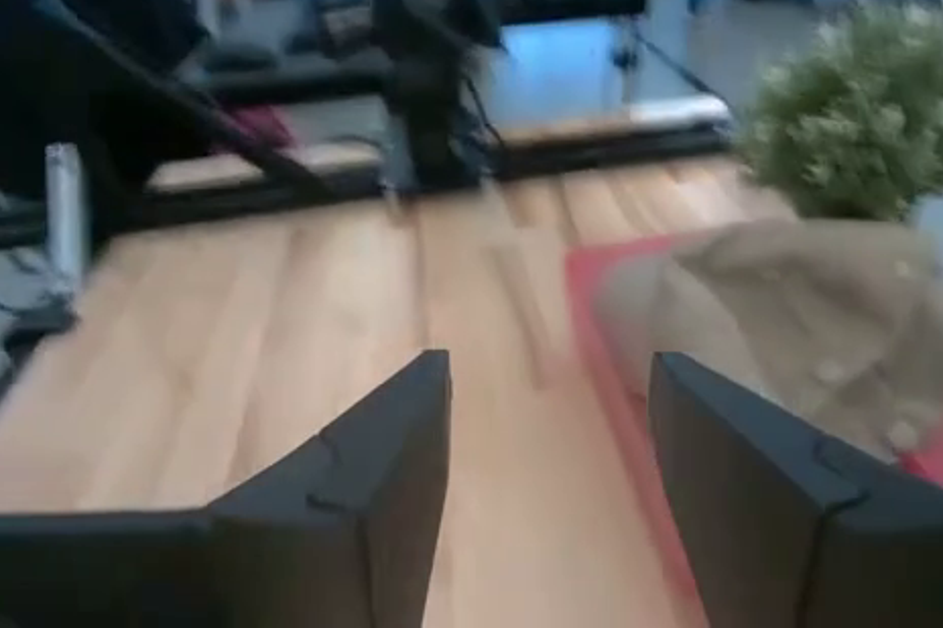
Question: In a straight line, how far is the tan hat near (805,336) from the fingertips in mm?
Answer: 304 mm

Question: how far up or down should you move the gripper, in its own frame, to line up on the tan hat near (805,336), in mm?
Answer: down 109 mm

